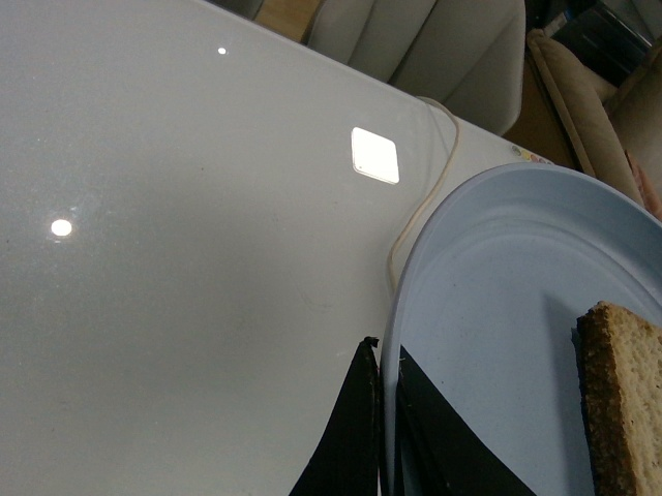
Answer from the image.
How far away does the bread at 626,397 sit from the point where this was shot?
Estimated at 5.2 in.
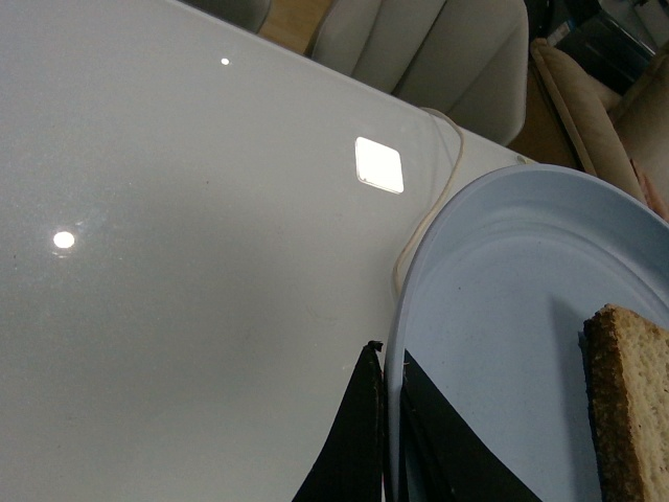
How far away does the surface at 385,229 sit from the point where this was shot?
Estimated at 20.6 in.
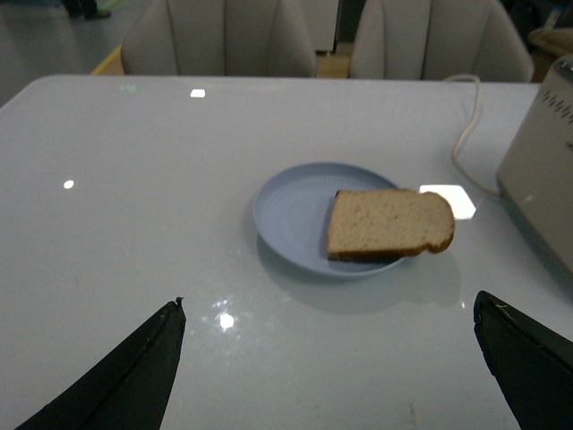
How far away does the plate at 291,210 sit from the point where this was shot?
Estimated at 18.1 in.
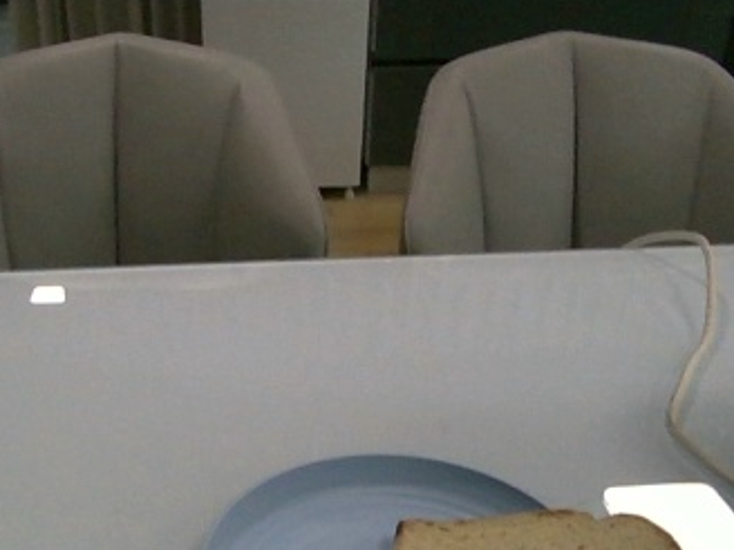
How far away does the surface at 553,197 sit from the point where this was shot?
Estimated at 42.3 in.
